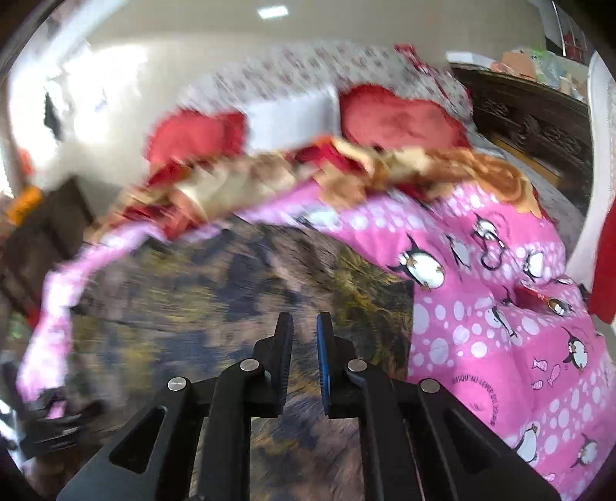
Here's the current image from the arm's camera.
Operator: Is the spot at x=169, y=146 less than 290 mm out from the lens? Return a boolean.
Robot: False
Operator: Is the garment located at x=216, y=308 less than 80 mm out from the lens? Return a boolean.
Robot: False
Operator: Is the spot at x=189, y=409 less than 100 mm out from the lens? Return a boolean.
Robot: True
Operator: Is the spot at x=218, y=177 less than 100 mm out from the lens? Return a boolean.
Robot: False
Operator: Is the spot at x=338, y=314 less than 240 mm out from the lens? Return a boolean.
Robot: True
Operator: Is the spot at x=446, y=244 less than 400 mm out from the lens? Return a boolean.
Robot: True
